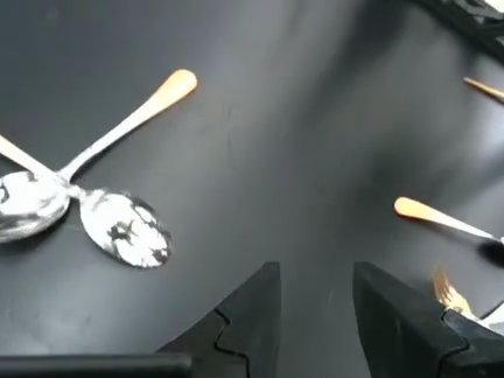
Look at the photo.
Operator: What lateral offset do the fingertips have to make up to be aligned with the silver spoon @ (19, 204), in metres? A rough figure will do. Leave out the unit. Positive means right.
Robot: -0.17
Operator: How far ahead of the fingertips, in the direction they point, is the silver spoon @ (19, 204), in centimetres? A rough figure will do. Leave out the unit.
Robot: 11
